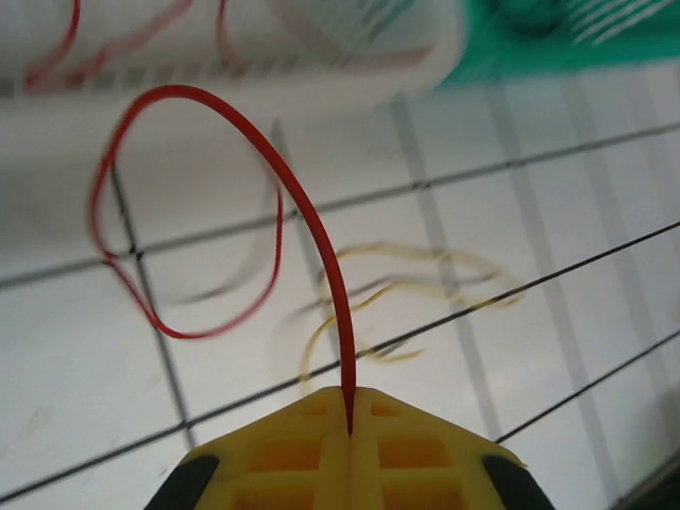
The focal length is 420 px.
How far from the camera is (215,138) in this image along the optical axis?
258 millimetres

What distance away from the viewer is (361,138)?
0.298 meters

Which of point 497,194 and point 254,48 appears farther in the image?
point 497,194

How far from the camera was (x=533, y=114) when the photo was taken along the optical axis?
369 millimetres

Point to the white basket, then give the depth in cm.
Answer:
[213,74], 25.6 cm

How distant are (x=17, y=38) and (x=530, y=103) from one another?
37.0 cm

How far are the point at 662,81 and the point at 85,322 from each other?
583 millimetres

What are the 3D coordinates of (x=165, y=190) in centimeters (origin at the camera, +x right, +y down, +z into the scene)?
(-10.0, -3.9, 24.3)

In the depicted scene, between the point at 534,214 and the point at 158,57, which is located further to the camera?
the point at 534,214

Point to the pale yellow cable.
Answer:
(407, 284)

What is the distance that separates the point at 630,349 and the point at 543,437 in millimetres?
132

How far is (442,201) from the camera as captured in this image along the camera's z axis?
0.319 metres

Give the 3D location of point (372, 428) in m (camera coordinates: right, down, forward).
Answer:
(0.006, 0.030, 0.073)

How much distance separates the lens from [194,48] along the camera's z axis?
0.254 m

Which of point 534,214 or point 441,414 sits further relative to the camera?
point 534,214

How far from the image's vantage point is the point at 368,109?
0.303 meters

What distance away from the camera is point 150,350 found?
0.757ft

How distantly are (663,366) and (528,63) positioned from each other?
0.342m

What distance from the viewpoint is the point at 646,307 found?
1.305 ft
